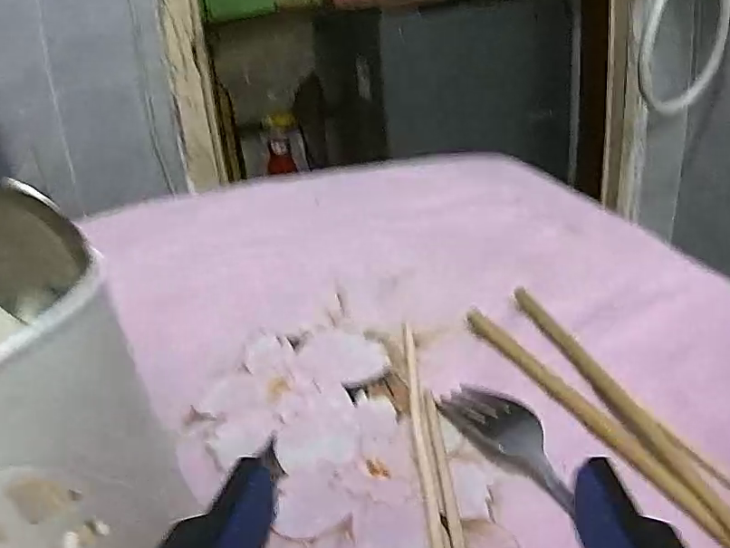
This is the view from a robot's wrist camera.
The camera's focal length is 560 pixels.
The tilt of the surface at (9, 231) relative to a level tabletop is 87°.
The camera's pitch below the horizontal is 30°.
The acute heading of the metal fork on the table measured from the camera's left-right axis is 60°.
